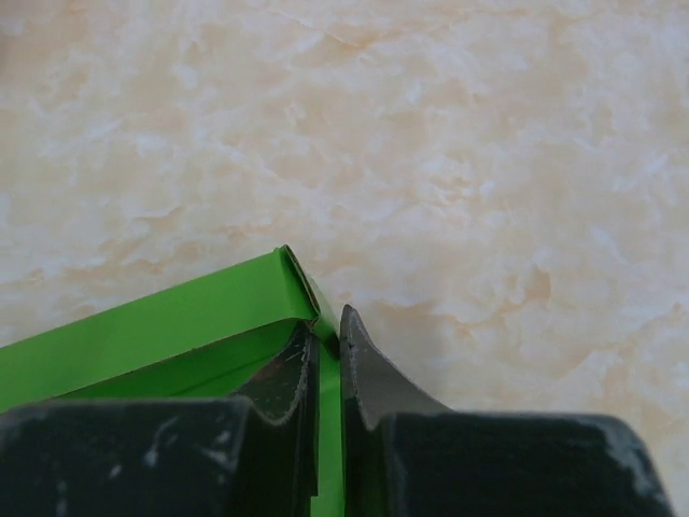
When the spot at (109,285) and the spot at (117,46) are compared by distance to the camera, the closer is the spot at (109,285).
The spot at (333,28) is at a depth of 0.300 m.
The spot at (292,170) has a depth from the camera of 0.254 m.
